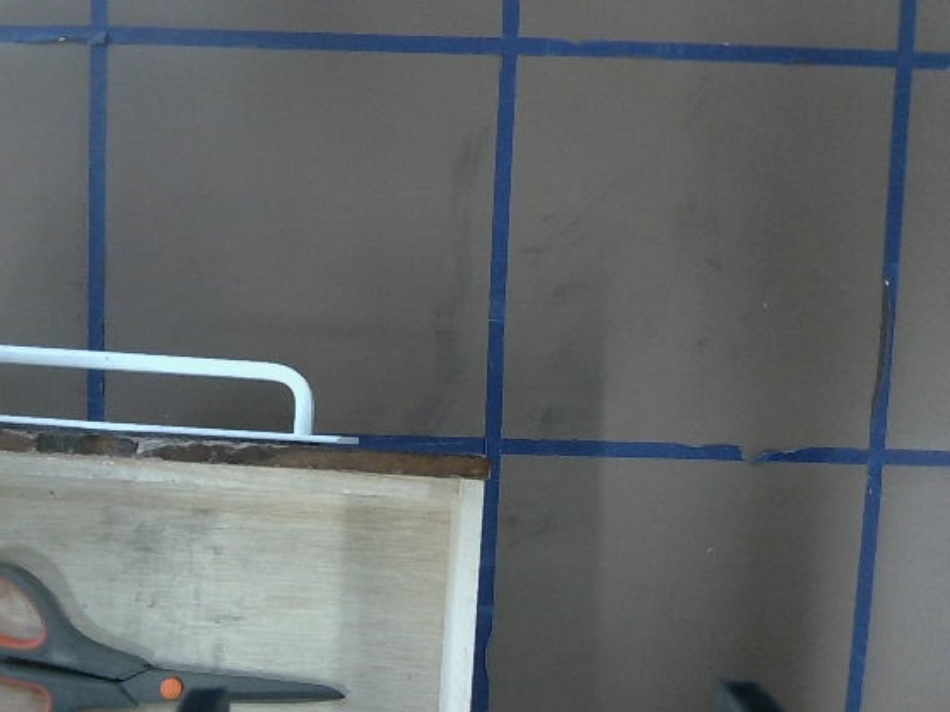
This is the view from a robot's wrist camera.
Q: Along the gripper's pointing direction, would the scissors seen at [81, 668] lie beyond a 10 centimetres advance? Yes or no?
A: Yes
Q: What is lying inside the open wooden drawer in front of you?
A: A pair of scissors.
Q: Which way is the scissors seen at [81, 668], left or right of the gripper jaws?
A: left
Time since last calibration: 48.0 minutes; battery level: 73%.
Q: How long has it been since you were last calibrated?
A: It has been 48.0 minutes since the last calibration.
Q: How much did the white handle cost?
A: Can't tell from the photo.
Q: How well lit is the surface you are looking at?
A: The lighting is rather dim, with soft shadows across the surface.
